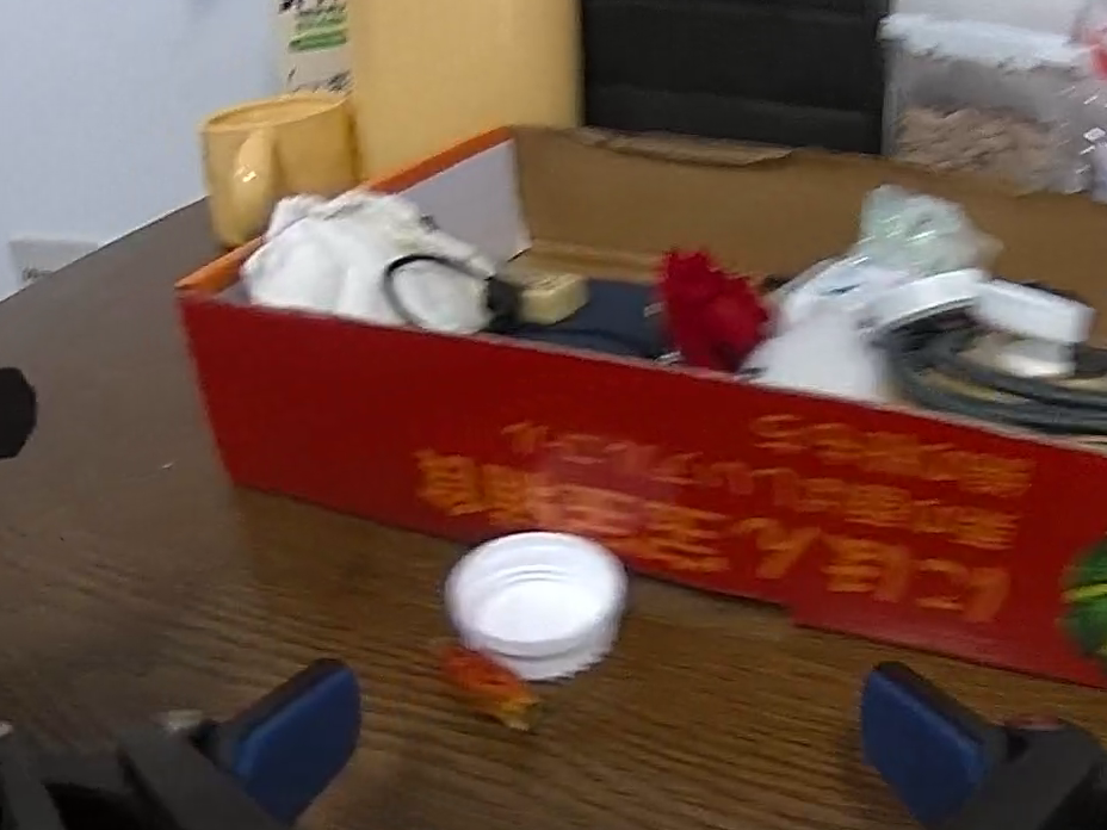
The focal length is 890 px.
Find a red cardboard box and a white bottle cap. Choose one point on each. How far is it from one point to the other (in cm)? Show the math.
Red cardboard box: at (793, 521), depth: about 20.6 cm
White bottle cap: at (537, 605), depth: about 21.3 cm
Gap across the image: about 6.4 cm
Depth gap = 21.3 - 20.6 = 0.7 cm
Distance = sqrt(gap across the image^2 + depth gap^2) = sqrt(6.4^2 + 0.7^2) = 6.4 cm
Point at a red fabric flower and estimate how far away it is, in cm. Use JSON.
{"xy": [710, 307], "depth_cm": 28.5}
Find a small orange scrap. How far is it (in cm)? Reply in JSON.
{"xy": [495, 682], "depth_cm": 19.7}
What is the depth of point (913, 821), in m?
0.175
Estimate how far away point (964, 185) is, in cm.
35.5
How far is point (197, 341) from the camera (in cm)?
25.1
